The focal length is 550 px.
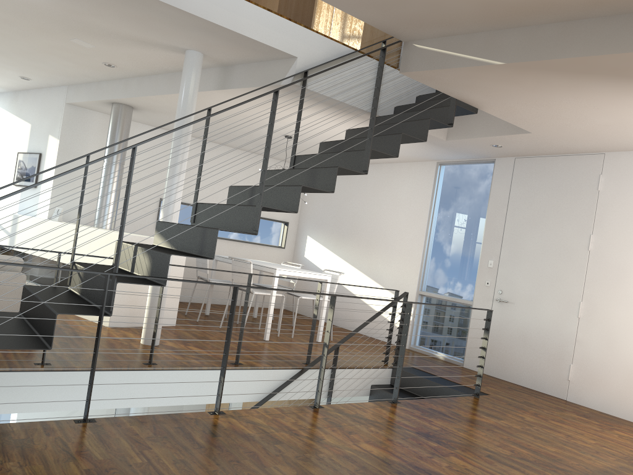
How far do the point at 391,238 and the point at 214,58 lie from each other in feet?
10.4

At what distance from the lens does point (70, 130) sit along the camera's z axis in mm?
6388

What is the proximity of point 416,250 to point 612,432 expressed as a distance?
2.96 metres

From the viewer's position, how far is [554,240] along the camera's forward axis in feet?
16.6

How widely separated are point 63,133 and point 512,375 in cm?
555

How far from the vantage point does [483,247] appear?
5.68m

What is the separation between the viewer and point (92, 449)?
2279 millimetres

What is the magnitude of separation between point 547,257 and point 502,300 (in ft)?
1.96

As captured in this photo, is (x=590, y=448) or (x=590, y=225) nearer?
(x=590, y=448)

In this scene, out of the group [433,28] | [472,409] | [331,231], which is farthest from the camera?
[331,231]

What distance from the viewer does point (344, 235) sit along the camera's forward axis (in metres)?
7.50

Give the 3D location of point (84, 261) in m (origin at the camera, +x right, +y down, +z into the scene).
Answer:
(-2.20, 0.09, 5.21)

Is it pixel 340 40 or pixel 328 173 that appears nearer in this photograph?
pixel 328 173

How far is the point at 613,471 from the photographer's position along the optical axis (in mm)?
3051

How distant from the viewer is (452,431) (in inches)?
132

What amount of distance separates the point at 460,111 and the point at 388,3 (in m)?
1.27

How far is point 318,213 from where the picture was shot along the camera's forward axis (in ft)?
26.4

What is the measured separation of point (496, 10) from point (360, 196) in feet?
14.4

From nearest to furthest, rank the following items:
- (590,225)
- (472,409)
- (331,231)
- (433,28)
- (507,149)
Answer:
(433,28) < (472,409) < (590,225) < (507,149) < (331,231)

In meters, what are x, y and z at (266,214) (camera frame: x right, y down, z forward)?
(-0.73, -0.54, 8.07)

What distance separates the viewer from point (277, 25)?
13.4 ft

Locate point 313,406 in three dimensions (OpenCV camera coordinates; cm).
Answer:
(-2, 96, 339)

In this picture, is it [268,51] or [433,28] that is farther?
[268,51]
